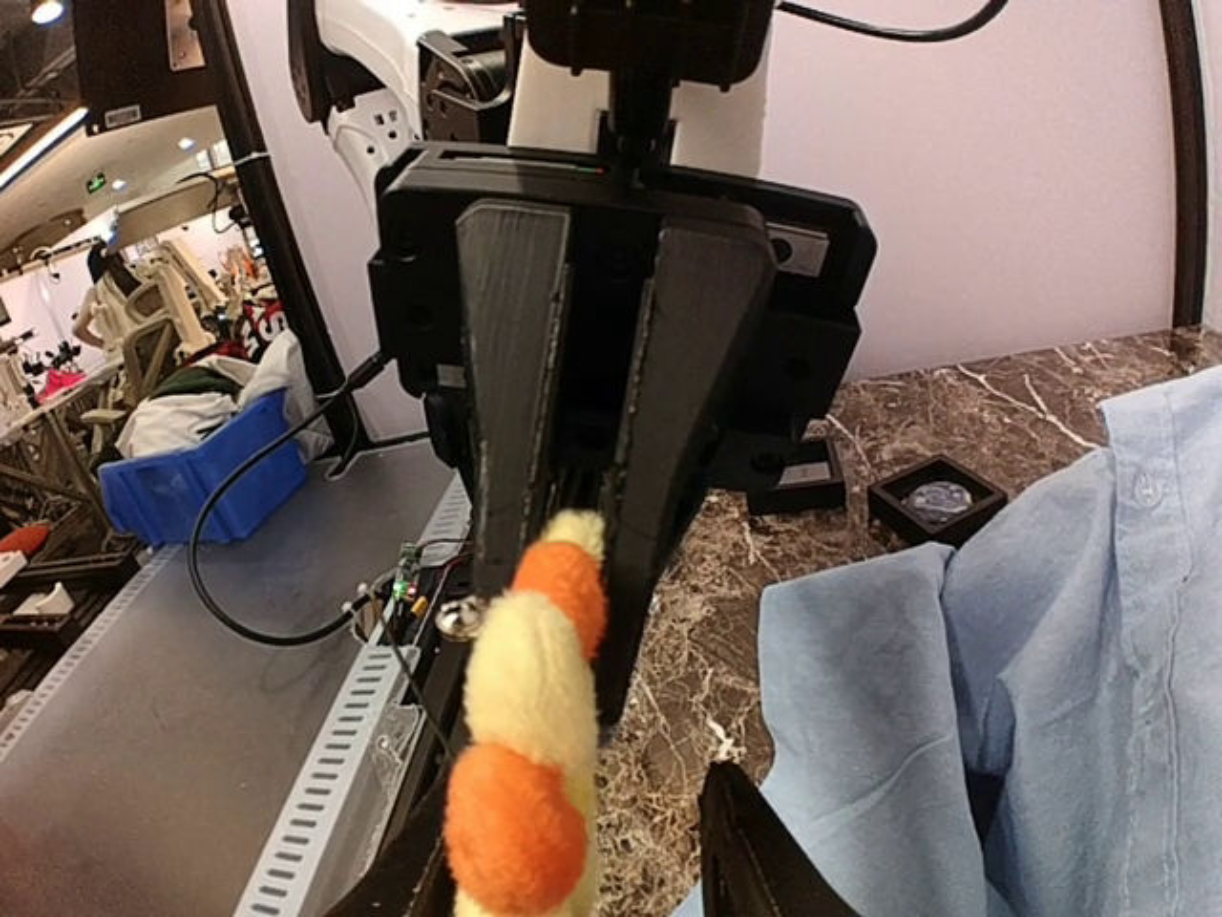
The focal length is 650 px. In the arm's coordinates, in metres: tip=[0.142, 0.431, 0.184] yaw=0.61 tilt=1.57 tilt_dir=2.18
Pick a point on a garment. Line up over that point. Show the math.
Garment: pixel (1045, 658)
Going straight down, the gripper lands at: (596, 792)
Error right in the image ~ 0.133 m
Error up in the image ~ 0.063 m
Image right, in the arm's axes = (cos(yaw), sin(yaw)) = (cos(0.61), sin(0.61)) = (0.820, 0.573)
Image up, in the arm's axes = (-sin(yaw), cos(yaw)) = (-0.573, 0.820)
Move = error right * image right + error up * image up = 0.133 * (0.820, 0.573) + 0.063 * (-0.573, 0.820) = (0.073, 0.128) m
New position = tip + move = (0.142, 0.431) + (0.073, 0.128) = (0.215, 0.559) m
Length of the move = sqrt(0.073**2 + 0.128**2) = 0.147 m
Already lined up (within 0.02 m)? 0.147 >= 0.02, so no
